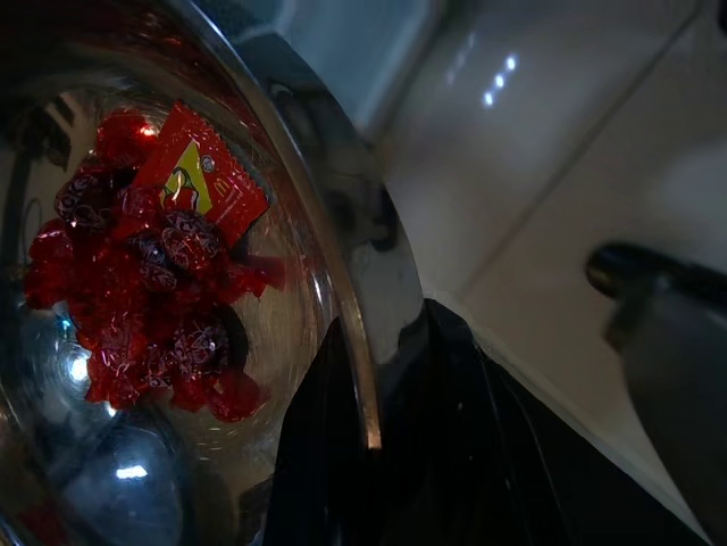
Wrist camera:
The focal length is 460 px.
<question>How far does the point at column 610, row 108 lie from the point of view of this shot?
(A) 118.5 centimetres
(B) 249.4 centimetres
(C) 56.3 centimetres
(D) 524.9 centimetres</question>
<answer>C</answer>
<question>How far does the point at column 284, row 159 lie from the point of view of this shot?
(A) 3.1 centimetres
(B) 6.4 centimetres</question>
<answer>B</answer>
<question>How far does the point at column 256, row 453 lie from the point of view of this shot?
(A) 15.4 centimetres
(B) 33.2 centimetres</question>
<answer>A</answer>
